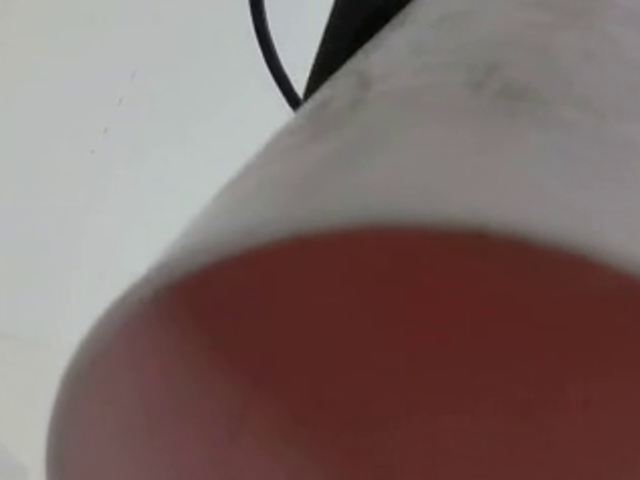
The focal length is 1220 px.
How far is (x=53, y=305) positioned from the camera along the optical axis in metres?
0.842

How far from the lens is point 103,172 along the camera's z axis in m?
0.777

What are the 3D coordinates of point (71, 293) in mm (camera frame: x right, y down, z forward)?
(-169, 36, 842)

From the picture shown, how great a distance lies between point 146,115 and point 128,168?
43 mm

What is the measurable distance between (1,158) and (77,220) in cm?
8.3

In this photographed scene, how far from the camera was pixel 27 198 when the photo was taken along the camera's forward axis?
762mm

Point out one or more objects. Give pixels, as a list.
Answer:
- cup (536, 293)

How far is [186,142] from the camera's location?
0.793m

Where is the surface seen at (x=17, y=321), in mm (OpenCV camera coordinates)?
(-204, 55, 836)

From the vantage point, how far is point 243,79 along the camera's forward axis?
0.778 m

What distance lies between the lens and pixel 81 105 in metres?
0.729

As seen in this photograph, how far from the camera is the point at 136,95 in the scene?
2.440 ft

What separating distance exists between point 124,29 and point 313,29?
0.394 ft

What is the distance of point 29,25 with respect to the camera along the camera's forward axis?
0.669 m
